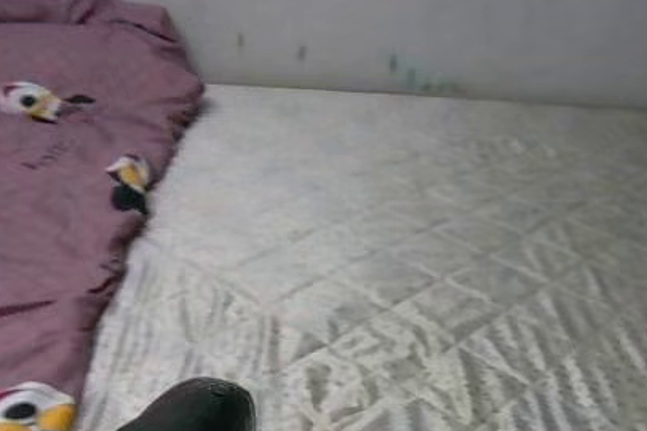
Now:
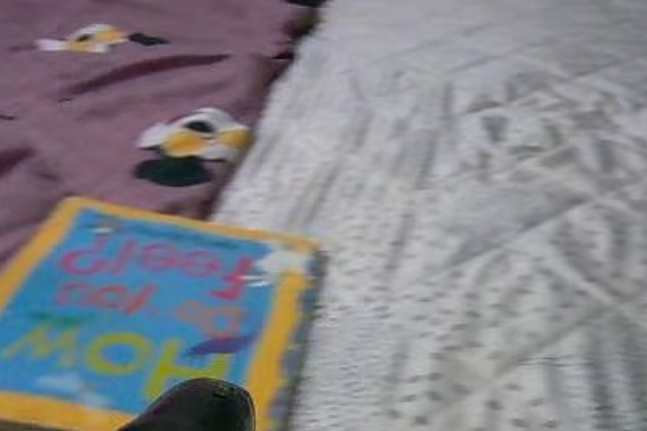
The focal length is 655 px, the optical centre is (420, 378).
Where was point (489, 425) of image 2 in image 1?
out of view
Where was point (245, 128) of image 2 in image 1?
[70, 400]
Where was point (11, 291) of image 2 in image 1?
out of view
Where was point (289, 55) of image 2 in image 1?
[118, 274]
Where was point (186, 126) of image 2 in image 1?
[5, 415]
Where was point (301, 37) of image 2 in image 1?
[131, 242]
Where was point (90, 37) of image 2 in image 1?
out of view
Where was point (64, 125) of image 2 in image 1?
out of view
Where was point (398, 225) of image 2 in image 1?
out of view
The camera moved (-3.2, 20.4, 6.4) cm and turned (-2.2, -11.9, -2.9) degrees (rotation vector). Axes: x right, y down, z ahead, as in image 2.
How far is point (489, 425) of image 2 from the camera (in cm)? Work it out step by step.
Same point in image 1: out of view, so can't triangulate
Estimated depth ≈ 32.0 cm
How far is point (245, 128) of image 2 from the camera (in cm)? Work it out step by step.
Same point in image 1: (70, 400)
Lens distortion: small
With the camera's turn undone = (70, 400) rotated by (2.2, 11.9, 2.9) degrees = (229, 361)
Shift in y = 361 - 128 = 233 px
Pixels from centre = 361 - 378 = -17 px
Depth = (focal length * move down - pixels from centre * move ahead) / shift = (655 * 20.4 - (-17) * 6.4) / 233 = (13362 - (-108.8)) / 233 = 13470.8 / 233 = 57.8 cm
